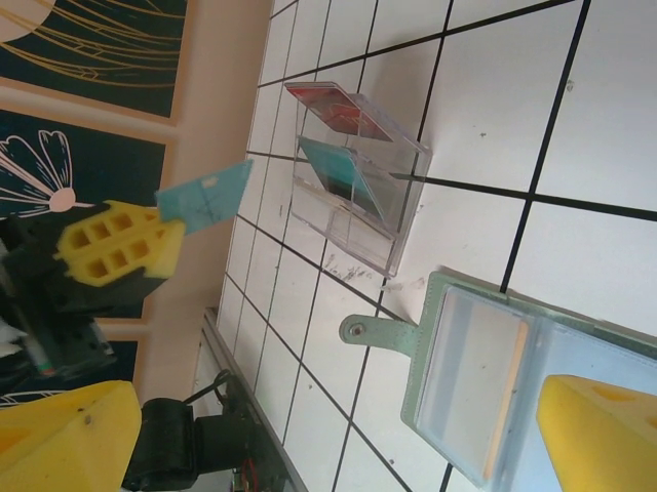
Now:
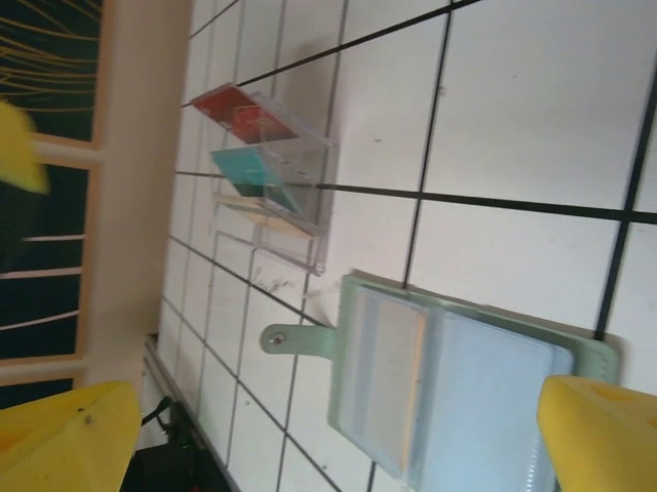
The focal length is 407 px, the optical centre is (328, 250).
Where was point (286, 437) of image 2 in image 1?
[351, 425]
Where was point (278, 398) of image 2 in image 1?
[345, 386]
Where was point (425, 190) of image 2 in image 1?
[537, 191]
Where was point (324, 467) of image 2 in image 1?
[392, 462]
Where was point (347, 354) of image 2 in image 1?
[429, 352]
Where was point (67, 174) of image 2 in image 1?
[145, 148]
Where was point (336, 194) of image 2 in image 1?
[426, 187]
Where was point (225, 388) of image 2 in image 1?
[286, 369]
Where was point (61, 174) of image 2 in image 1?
[139, 148]
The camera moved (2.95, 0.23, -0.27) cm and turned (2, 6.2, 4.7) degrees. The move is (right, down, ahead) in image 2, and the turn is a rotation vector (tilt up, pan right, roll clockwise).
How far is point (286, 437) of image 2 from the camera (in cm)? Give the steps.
Match in image 1: (351, 425)
Lens distortion: small
Corrected for the turn = (351, 425) rotated by (-2, -6.2, -4.7) degrees = (322, 441)
Disparity in x = 322 - 286 = 36 px
Pixels from centre = 322 - 328 = -6 px
Depth = (focal length * move right - pixels from centre * move ahead) / disparity = (407 * 2.95 - (-6) * (-0.27)) / 36 = (1200.65 - 1.62) / 36 = 1199.03 / 36 = 33.3 cm
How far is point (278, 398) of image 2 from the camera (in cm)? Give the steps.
Match in image 1: (345, 386)
Lens distortion: small
Corrected for the turn = (345, 386) rotated by (-2, -6.2, -4.7) degrees = (313, 402)
Disparity in x = 313 - 278 = 35 px
Pixels from centre = 313 - 328 = -15 px
Depth = (focal length * move right - pixels from centre * move ahead) / disparity = (407 * 2.95 - (-15) * (-0.27)) / 35 = (1200.65 - 4.05) / 35 = 1196.6 / 35 = 34.2 cm
